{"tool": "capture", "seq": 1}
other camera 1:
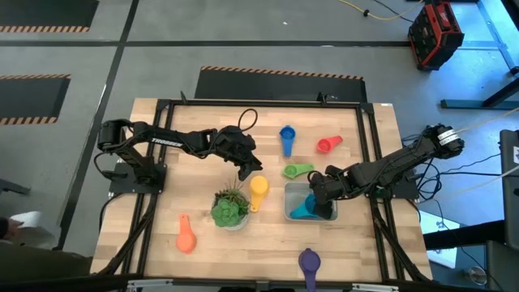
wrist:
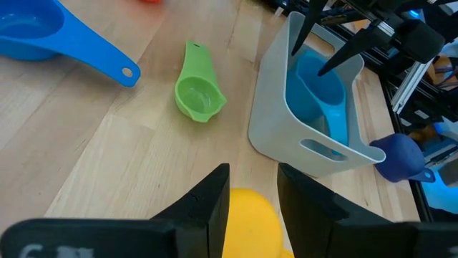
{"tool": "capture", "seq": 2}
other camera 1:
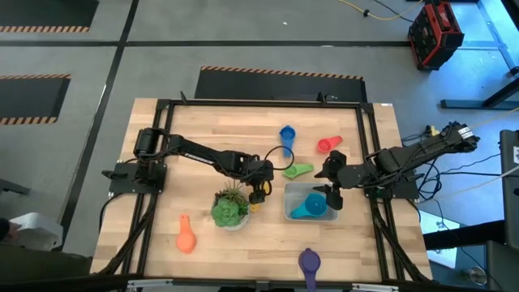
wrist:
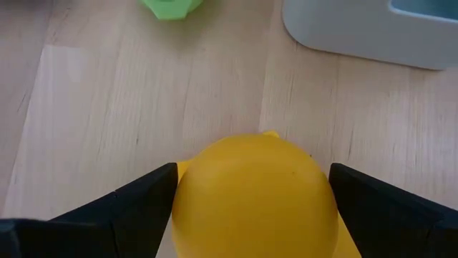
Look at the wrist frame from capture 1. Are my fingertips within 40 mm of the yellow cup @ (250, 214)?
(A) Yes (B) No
(B) No

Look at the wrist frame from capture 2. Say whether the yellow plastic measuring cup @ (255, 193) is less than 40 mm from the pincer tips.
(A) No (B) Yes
(B) Yes

